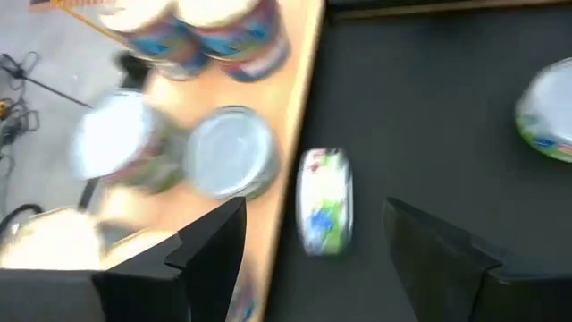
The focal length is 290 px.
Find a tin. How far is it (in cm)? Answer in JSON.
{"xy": [323, 213], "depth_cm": 20.8}
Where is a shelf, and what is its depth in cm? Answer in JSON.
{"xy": [290, 116], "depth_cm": 27.2}
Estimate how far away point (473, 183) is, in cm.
24.9
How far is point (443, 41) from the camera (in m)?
0.303
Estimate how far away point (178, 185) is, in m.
0.281
